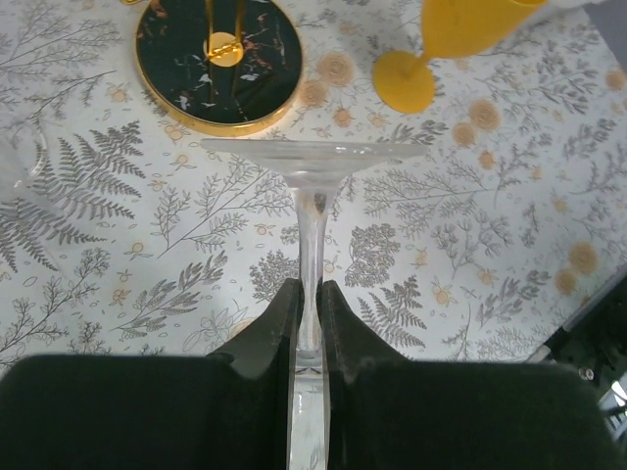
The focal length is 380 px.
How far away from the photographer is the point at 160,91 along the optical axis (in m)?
0.331

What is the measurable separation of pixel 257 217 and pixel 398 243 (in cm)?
14.3

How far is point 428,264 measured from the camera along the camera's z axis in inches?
15.32

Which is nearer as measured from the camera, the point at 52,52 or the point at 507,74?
the point at 52,52

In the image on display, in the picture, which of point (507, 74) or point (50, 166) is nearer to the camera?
point (50, 166)

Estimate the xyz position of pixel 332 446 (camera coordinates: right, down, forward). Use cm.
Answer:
(0.3, 3.4, 6.3)

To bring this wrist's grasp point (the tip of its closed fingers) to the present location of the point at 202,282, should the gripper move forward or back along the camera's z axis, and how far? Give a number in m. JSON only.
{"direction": "forward", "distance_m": 0.183}

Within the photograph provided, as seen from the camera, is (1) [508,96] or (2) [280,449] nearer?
(2) [280,449]

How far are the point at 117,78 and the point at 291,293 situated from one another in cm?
32.3

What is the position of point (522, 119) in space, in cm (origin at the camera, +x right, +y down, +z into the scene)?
(24.8, -14.4, 45.3)

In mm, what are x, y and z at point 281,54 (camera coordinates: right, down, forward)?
(-33, -179, 365)

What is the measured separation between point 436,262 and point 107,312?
308 mm

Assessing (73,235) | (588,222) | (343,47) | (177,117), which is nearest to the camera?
(73,235)

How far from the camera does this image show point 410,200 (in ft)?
1.301

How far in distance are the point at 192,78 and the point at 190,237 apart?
142 millimetres

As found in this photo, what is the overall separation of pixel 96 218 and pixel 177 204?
0.219ft

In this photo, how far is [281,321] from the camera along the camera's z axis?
9.9 centimetres

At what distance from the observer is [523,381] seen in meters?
0.034

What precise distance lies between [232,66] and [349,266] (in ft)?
0.712

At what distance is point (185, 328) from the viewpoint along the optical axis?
32.3 cm

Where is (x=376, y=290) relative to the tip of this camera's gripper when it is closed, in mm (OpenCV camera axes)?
(63, 30, 221)

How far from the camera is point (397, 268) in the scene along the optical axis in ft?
1.246

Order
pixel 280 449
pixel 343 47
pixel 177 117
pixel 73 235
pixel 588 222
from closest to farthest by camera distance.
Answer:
pixel 280 449, pixel 73 235, pixel 177 117, pixel 343 47, pixel 588 222

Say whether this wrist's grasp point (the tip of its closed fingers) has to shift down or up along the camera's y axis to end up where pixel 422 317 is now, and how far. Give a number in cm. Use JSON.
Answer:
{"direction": "down", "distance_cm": 5.8}

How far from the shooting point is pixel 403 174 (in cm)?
39.9

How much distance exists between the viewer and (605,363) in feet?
1.345

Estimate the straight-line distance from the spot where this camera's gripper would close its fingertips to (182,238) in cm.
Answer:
21.8
